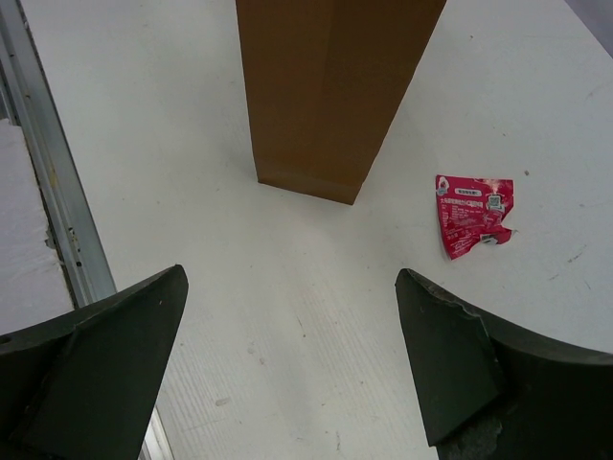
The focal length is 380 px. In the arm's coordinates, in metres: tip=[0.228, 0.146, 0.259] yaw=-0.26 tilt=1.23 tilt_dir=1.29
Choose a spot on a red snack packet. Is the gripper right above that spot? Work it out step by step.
Red snack packet: at (473, 206)
Spot straight below the gripper: (280, 332)
Error right in the image ≈ 0.217 m
Error up in the image ≈ 0.145 m
Image right, in the arm's axes = (cos(yaw), sin(yaw)) = (cos(-0.26), sin(-0.26)) = (0.966, -0.257)
Image up, in the arm's axes = (-sin(yaw), cos(yaw)) = (0.257, 0.966)
Move = error right × image right + error up × image up = 0.217 × (0.966, -0.257) + 0.145 × (0.257, 0.966) = (0.247, 0.084) m
Goal = tip + move = (0.228, 0.146) + (0.247, 0.084) = (0.475, 0.230) m
Length of the move = √(0.247² + 0.084²) = 0.261 m
Lined up (within 0.02 m)? 0.261 ≥ 0.02, so no
